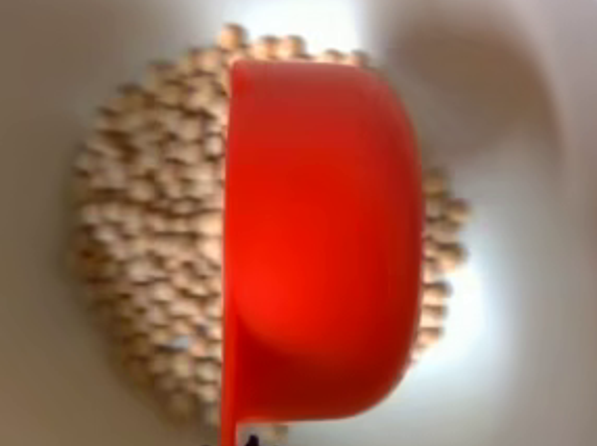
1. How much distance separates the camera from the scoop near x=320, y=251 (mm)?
Depth: 91 mm.
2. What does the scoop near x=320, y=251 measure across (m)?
Somewhere near 0.028 m.
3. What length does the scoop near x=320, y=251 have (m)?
Maybe 0.053 m.
